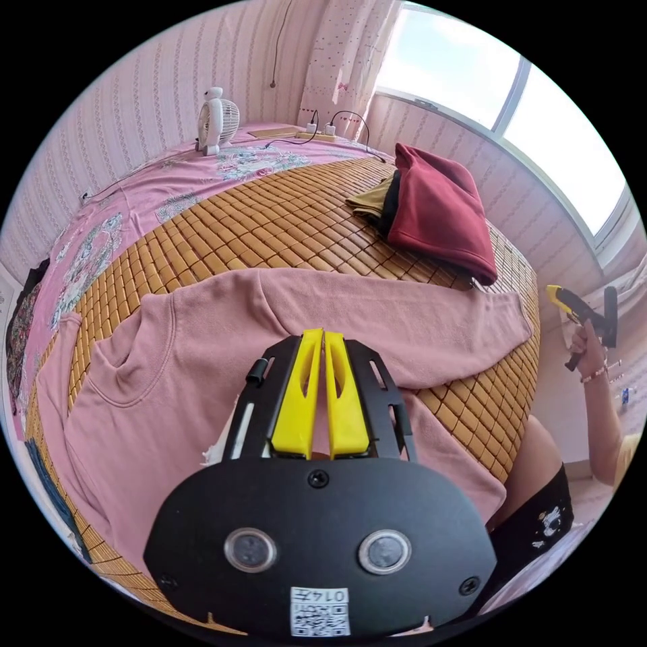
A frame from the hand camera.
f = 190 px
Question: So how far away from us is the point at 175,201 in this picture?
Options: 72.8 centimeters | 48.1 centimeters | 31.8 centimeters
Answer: 31.8 centimeters

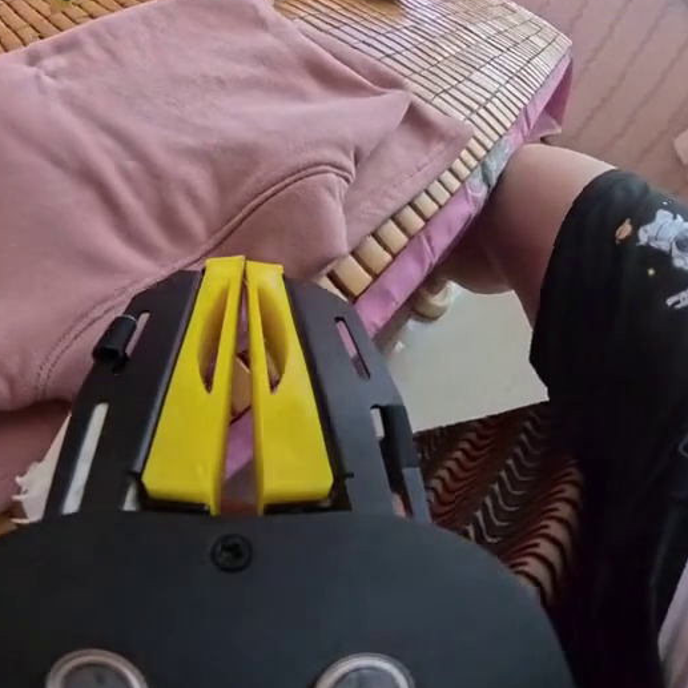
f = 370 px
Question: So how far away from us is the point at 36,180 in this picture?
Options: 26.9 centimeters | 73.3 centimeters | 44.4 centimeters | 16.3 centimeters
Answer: 16.3 centimeters

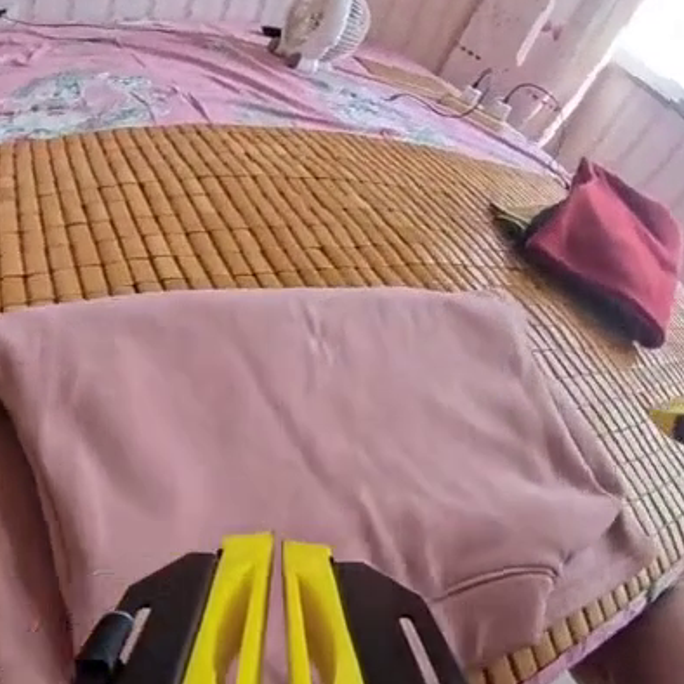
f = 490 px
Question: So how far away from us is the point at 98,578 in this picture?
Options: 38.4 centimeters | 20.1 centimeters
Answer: 20.1 centimeters

